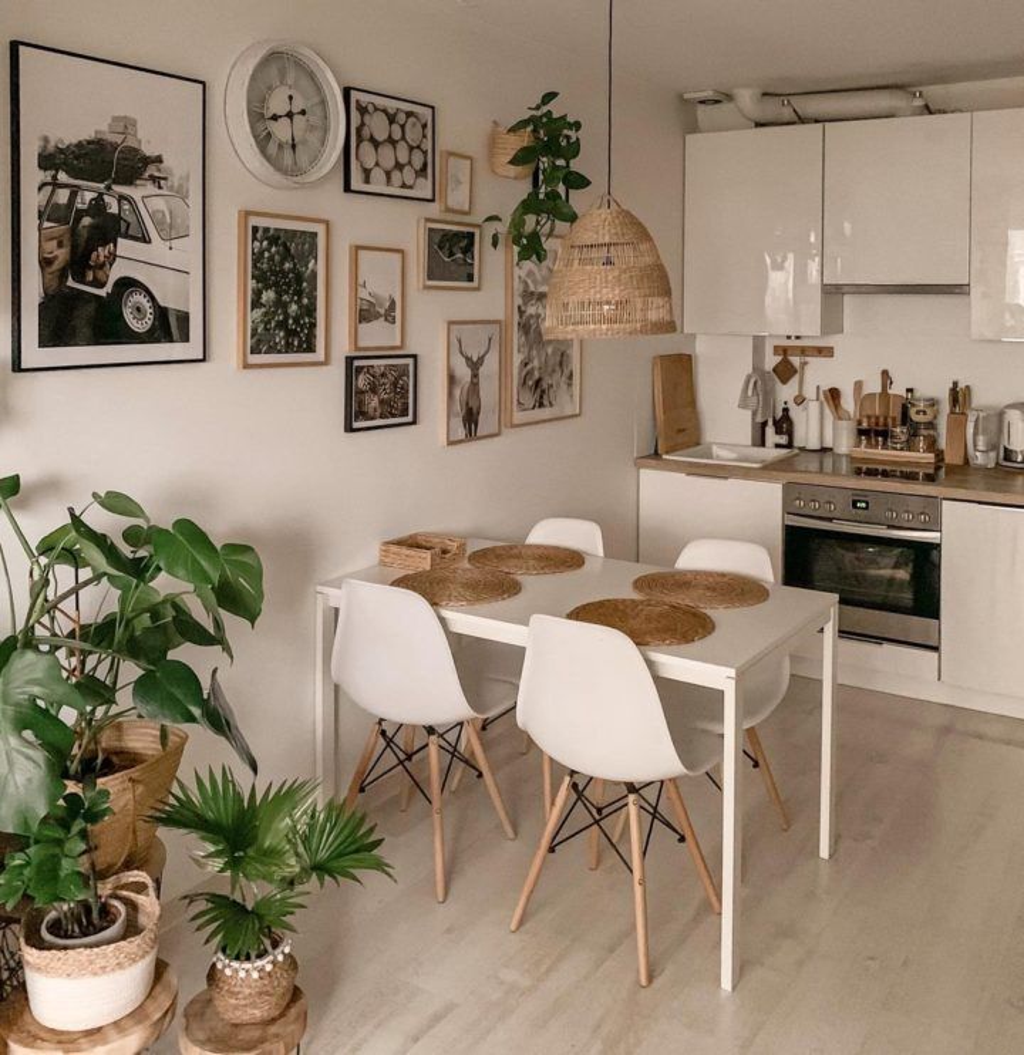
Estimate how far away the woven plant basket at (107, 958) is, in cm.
220.7
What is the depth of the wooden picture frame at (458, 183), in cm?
386.3
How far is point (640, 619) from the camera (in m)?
3.074
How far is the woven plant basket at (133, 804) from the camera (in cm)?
251.6
